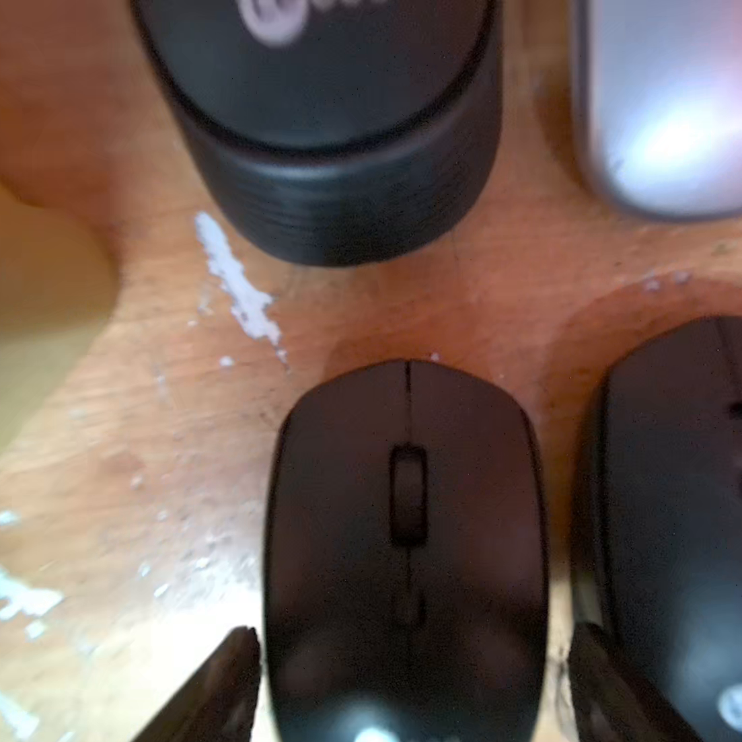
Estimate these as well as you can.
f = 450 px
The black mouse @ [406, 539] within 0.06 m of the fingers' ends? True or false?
True
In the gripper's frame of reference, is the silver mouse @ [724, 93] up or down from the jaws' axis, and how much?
0.096 m up
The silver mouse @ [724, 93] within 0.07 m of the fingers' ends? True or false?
False
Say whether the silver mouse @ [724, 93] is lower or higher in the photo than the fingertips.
Higher
